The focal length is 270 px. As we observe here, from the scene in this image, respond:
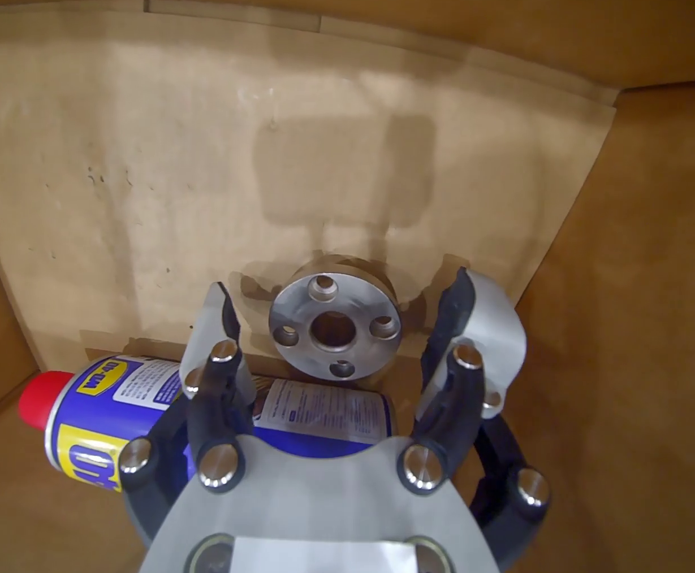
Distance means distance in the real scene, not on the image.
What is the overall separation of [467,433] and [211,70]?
0.147 metres

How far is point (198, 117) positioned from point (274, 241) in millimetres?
59

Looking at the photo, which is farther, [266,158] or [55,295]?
[55,295]

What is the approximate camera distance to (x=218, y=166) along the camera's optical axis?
0.364 ft

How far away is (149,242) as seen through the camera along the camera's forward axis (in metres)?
0.126

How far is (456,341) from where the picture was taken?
0.284 ft

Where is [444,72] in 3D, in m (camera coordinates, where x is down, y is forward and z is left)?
(-0.080, 0.096, -0.036)

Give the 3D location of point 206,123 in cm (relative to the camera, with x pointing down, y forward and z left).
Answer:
(-6.7, 10.3, 5.8)

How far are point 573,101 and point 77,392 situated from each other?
25.6 cm

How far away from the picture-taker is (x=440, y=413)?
0.235ft

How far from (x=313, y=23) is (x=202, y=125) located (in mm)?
57

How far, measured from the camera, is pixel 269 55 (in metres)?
0.093

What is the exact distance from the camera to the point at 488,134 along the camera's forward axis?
0.106 metres

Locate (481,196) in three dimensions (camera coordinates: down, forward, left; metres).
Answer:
(-0.039, 0.117, -0.058)

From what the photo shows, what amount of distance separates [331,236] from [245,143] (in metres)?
0.053

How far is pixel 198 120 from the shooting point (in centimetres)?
10.3

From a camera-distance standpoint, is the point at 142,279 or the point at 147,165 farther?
the point at 142,279

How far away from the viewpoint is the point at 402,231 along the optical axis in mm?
123

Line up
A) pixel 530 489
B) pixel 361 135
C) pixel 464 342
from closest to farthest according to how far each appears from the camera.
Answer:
pixel 530 489 < pixel 464 342 < pixel 361 135

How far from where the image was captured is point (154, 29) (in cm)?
8.8

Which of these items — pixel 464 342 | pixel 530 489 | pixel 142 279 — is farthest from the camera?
pixel 142 279

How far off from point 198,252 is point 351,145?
0.288ft

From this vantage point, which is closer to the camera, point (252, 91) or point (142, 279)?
point (252, 91)
